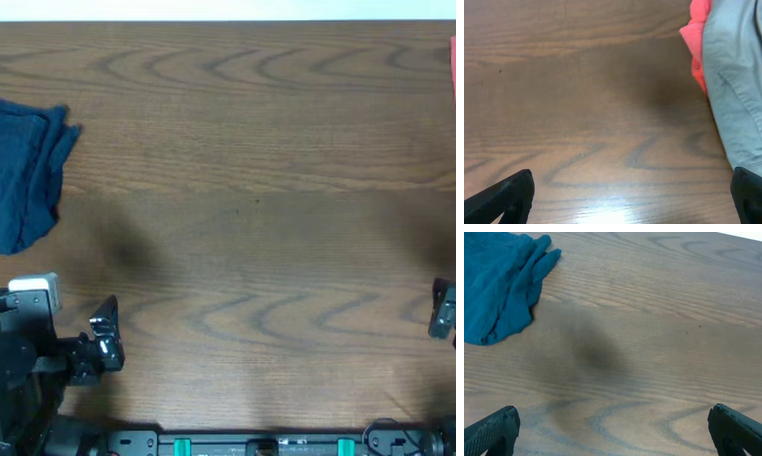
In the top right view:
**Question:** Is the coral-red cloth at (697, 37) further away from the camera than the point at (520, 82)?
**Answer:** nope

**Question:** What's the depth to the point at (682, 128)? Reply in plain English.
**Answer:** That's 31.8 cm.

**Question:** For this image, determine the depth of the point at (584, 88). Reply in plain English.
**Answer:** It's about 36.3 cm away.

